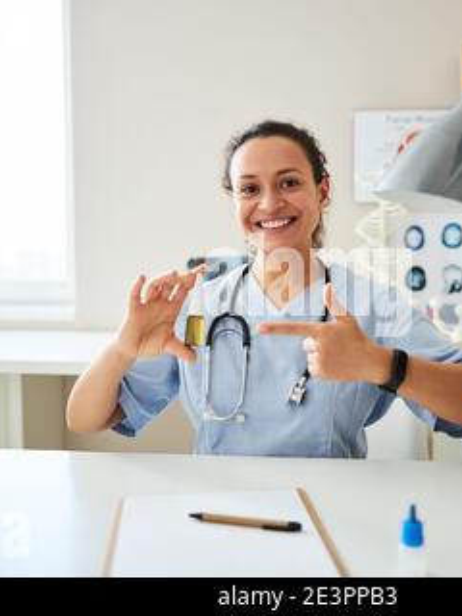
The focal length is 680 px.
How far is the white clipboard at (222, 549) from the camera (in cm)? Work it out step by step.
Edge pixels: (110, 543), (332, 540)
Actual size across the line of sight ≈ 25.6 cm
Apparent size = √((332 - 110)² + (543 - 540)²) = 222 px
Distance from the camera = focal length × actual size / apparent size = 680 × 25.6 / 222 = 78.4 cm
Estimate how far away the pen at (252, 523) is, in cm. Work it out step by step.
Edge pixels: (188, 516), (302, 527)
Actual size across the line of sight ≈ 13.9 cm
Apparent size = √((302 - 188)² + (527 - 516)²) = 115 px
Distance from the camera = focal length × actual size / apparent size = 680 × 13.9 / 115 = 82.2 cm
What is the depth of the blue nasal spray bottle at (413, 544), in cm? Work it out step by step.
Edge pixels: (413, 503), (412, 576)
Actual size across the line of sight ≈ 8.1 cm
Apparent size = √((413 - 412)² + (576 - 503)²) = 73 px
Distance from the camera = focal length × actual size / apparent size = 680 × 8.1 / 73 = 75.5 cm
